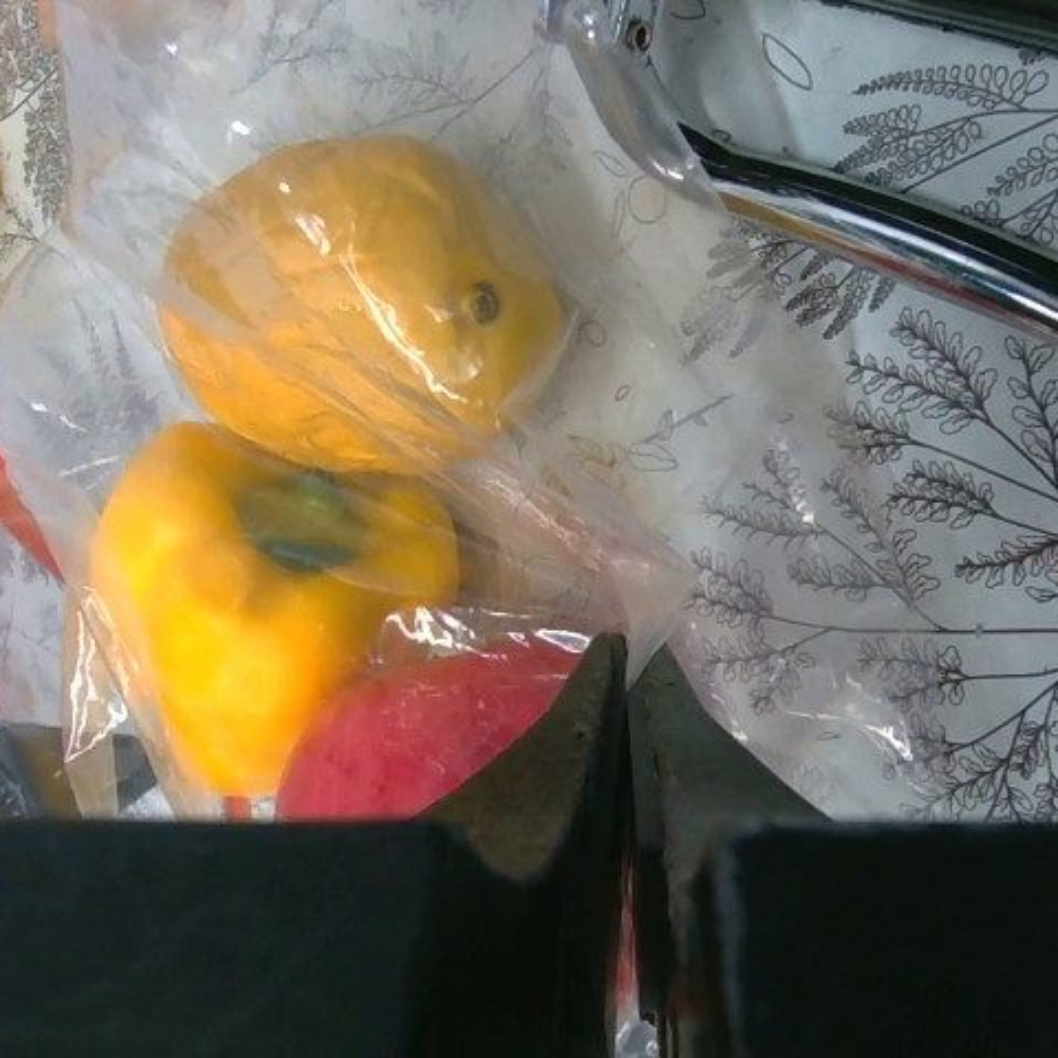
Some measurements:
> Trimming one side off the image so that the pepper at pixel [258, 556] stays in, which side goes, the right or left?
right
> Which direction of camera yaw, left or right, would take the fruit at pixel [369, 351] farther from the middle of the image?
right
